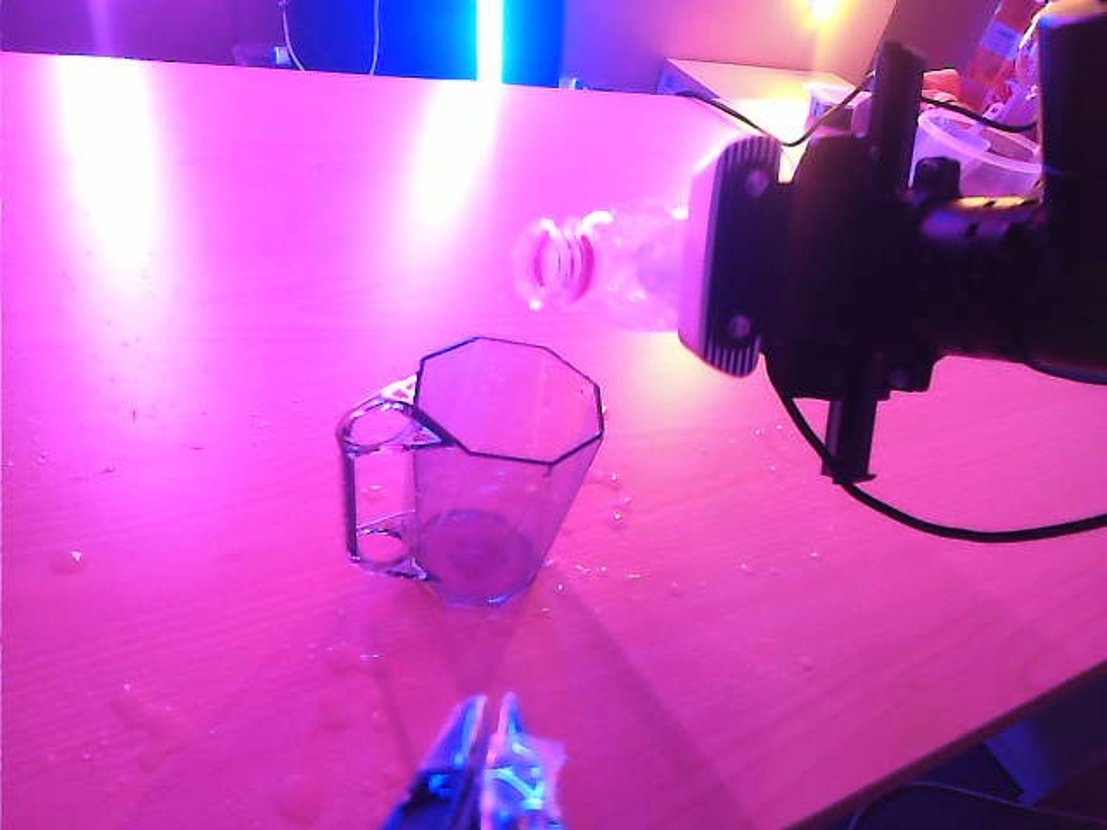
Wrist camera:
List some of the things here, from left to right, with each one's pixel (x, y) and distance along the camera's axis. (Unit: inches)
1. clear plastic mug: [419, 407]; 11.9 in
2. clear plastic container: [991, 161]; 35.1 in

